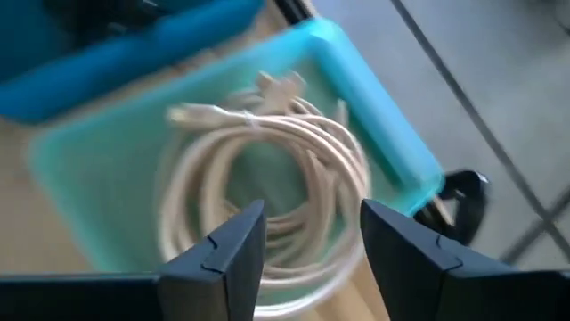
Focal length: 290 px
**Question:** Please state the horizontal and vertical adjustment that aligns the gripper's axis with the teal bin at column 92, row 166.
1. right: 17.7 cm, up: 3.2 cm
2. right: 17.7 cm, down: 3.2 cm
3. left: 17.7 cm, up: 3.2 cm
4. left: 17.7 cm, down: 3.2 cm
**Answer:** 4. left: 17.7 cm, down: 3.2 cm

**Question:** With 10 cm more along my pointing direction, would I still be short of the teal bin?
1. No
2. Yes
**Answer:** 2. Yes

